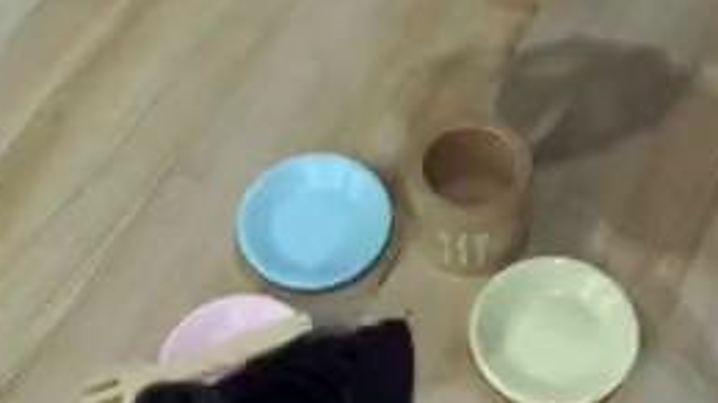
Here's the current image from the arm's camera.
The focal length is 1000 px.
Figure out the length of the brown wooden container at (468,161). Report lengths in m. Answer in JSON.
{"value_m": 0.076}
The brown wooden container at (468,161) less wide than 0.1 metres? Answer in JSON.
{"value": true}
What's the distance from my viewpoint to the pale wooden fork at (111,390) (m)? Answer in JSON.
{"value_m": 0.486}
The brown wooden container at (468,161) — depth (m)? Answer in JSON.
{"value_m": 0.484}
